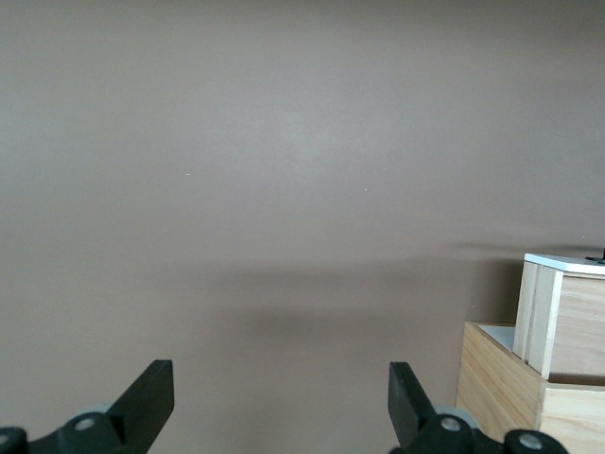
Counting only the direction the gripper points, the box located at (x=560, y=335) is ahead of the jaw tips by 28 centimeters.
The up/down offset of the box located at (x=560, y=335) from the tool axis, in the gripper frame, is 9 centimeters down.
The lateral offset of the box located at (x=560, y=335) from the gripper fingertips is 32 centimeters to the right.
